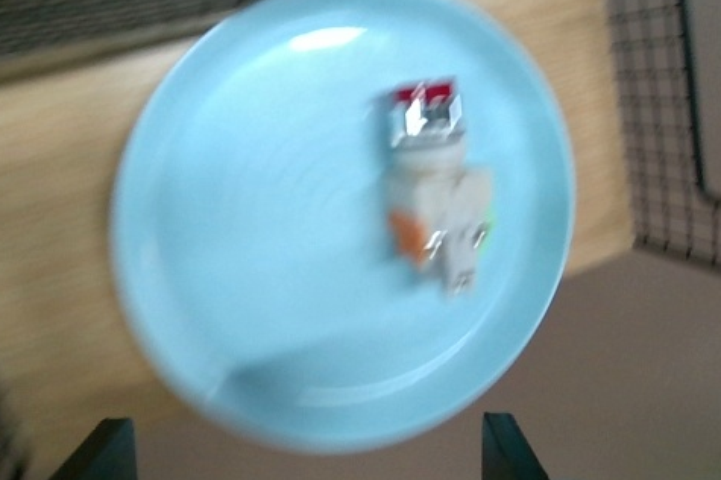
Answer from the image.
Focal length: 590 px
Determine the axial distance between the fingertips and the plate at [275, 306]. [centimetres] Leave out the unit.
7.8
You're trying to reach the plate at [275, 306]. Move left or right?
left
